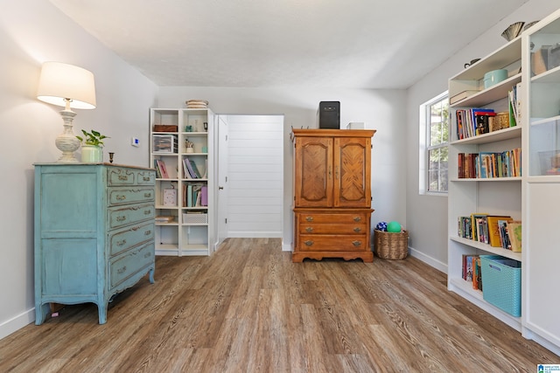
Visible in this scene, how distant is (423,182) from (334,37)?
2.18 m

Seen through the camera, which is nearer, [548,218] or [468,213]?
[548,218]

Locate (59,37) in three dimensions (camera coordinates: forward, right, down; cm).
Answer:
(205, -174, -117)

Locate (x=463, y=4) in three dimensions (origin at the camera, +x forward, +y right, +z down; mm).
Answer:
(1976, 1391, -1381)

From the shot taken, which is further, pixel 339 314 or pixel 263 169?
pixel 263 169

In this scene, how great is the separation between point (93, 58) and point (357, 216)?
3.25 meters

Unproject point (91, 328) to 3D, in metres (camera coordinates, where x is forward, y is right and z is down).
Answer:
(1.75, -1.27, 0.95)

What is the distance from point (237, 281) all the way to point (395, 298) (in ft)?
4.80

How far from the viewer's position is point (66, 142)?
186cm

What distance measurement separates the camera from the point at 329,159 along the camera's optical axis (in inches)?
128

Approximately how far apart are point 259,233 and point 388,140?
2.69 metres

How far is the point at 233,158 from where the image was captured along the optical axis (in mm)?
4832

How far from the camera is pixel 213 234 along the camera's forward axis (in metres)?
3.85

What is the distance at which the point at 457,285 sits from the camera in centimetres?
225

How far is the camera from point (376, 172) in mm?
3807

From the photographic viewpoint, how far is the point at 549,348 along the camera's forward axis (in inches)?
59.0

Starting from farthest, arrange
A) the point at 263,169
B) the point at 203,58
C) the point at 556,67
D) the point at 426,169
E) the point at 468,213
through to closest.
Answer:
the point at 263,169 → the point at 426,169 → the point at 203,58 → the point at 468,213 → the point at 556,67

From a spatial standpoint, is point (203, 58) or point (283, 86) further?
point (283, 86)

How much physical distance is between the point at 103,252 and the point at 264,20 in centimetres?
216

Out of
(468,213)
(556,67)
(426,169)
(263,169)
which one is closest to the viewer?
(556,67)

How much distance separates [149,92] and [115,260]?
2.50 meters

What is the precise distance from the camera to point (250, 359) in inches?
56.2

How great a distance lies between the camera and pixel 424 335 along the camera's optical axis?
166cm
